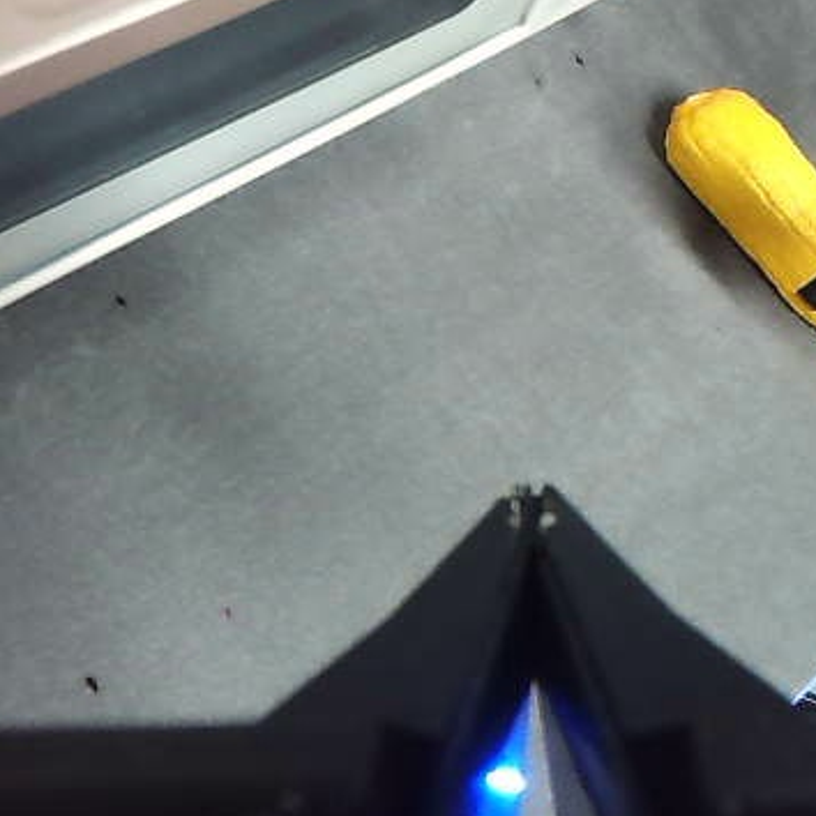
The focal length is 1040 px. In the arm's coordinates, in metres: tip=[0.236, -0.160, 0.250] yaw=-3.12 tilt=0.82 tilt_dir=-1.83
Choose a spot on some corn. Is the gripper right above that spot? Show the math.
Corn: pixel (780, 217)
Where the gripper would land: (319, 702)
Error right in the picture ≈ 0.165 m
Error up in the picture ≈ 0.183 m
Picture right, in the arm's axes = (cos(yaw), sin(yaw)) = (cos(-3.12), sin(-3.12)) = (-1.000, -0.022)
Picture up, in the arm's axes = (-sin(yaw), cos(yaw)) = (0.022, -1.000)
Move = error right * picture right + error up * picture up = 0.165 * (-1.000, -0.022) + 0.183 * (0.022, -1.000) = (-0.161, -0.187) m
Goal = tip + move = (0.236, -0.160) + (-0.161, -0.187) = (0.075, -0.347) m
Length of the move = sqrt((-0.161)^2 + (-0.187)^2) = 0.247 m
Lined up (within 0.02 m)? 0.247 >= 0.02, so no
